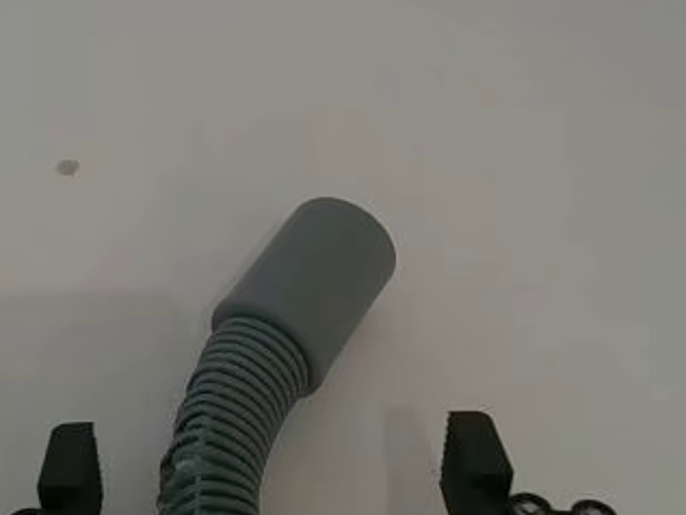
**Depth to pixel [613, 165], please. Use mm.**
Close to 251 mm.

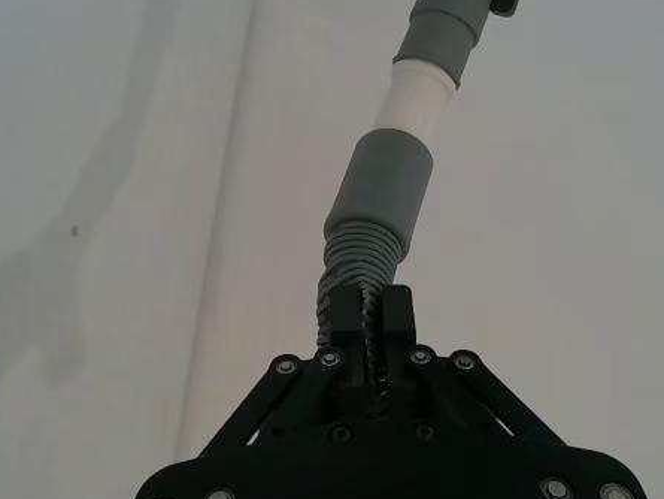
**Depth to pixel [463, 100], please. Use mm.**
Close to 517 mm.

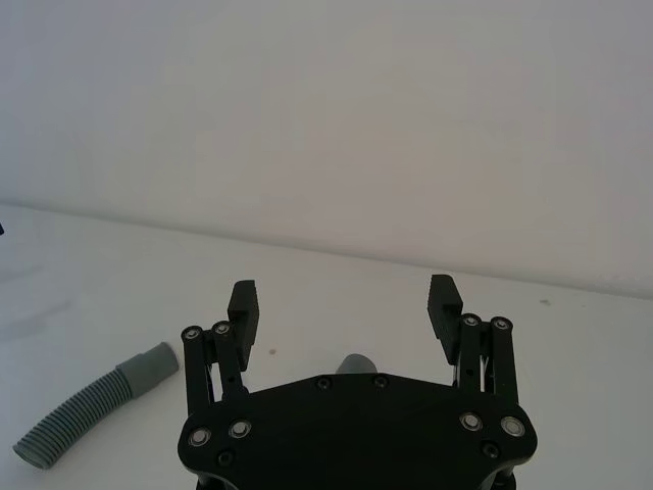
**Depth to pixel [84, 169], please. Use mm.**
Close to 539 mm.

